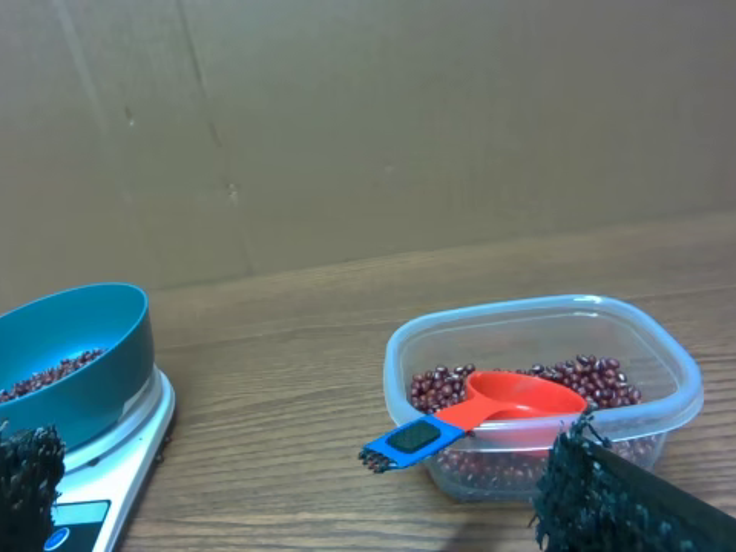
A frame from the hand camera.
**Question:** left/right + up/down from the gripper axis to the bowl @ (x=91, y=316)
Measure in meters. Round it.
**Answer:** In the end effector's frame, pointing the fingers straight at the bowl @ (x=91, y=316) calls for a shift of 0.20 m to the left and 0.15 m down.

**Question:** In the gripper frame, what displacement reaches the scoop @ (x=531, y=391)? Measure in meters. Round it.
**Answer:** The hand-frame displacement from the fingertips to the scoop @ (x=531, y=391) is 0.14 m to the right, 0.12 m down and 0.18 m forward.

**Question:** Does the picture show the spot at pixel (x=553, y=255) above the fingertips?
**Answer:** Yes.

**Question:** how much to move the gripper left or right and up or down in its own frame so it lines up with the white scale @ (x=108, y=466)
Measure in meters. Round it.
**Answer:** To line the gripper up with the white scale @ (x=108, y=466) in its own frame, it should move 0.14 m to the left and 0.20 m down.

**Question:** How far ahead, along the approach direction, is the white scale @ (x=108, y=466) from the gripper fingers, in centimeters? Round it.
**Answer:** About 19 cm, forward only.

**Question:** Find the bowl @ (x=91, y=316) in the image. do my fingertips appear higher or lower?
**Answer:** In the image, the fingertips appear lower than the bowl @ (x=91, y=316).

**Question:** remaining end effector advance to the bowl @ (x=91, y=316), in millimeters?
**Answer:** Roughly 318 mm ahead of the tips.

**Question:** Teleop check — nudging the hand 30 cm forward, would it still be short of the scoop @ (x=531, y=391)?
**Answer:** no

